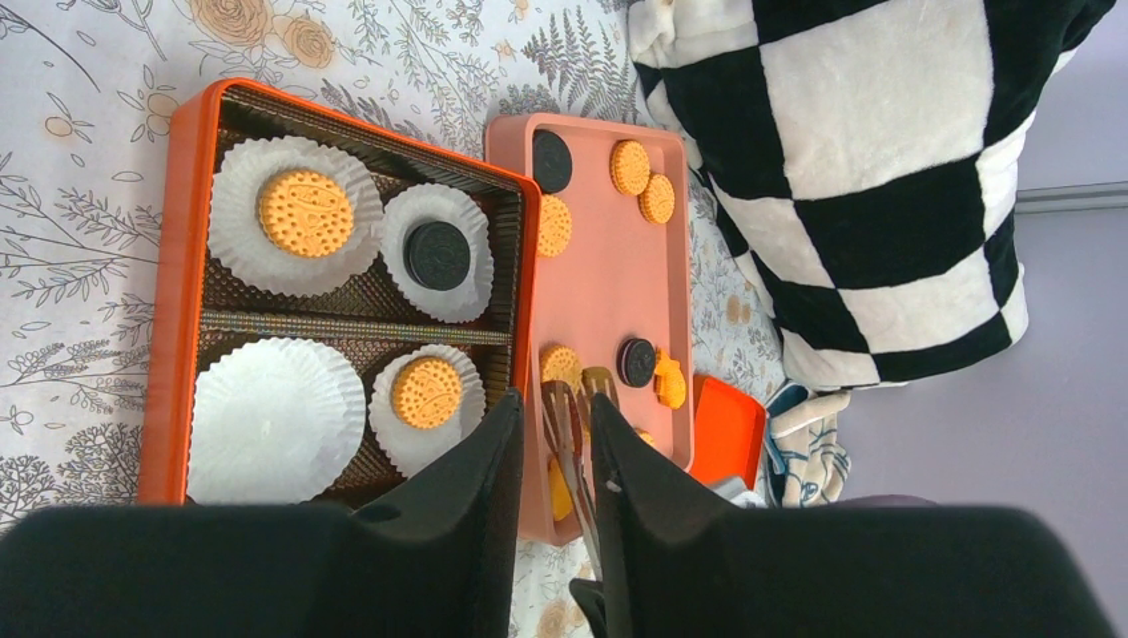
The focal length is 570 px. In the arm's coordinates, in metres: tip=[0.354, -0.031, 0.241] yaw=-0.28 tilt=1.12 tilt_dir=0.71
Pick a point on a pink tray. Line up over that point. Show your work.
Pink tray: pixel (607, 286)
Spot straight below the gripper: (245, 355)
Error right in the picture ≈ 0.300 m
Error up in the picture ≈ 0.046 m
Picture right, in the arm's axes = (cos(yaw), sin(yaw)) = (cos(-0.28), sin(-0.28)) = (0.961, -0.276)
Picture up, in the arm's axes = (-sin(yaw), cos(yaw)) = (0.276, 0.961)
Move = error right * picture right + error up * picture up = 0.300 * (0.961, -0.276) + 0.046 * (0.276, 0.961) = (0.301, -0.039) m
Target = tip + move = (0.354, -0.031) + (0.301, -0.039) = (0.655, -0.070) m
Distance to move = sqrt(0.301^2 + (-0.039)^2) = 0.304 m
Lined up already (within 0.02 m)? 0.304 >= 0.02, so no
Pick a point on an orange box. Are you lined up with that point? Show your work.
Orange box: pixel (170, 305)
Spot straight below the gripper: (245, 355)
Error right in the picture ≈ -0.037 m
Error up in the picture ≈ 0.025 m
Picture right, in the arm's axes = (cos(yaw), sin(yaw)) = (cos(-0.28), sin(-0.28)) = (0.961, -0.276)
Picture up, in the arm's axes = (-sin(yaw), cos(yaw)) = (0.276, 0.961)
Move = error right * picture right + error up * picture up = -0.037 * (0.961, -0.276) + 0.025 * (0.276, 0.961) = (-0.029, 0.034) m
Target = tip + move = (0.354, -0.031) + (-0.029, 0.034) = (0.325, 0.003) m
Distance to move = sqrt((-0.029)^2 + 0.034^2) = 0.045 m
Lined up (within 0.02 m)? 0.045 >= 0.02, so no
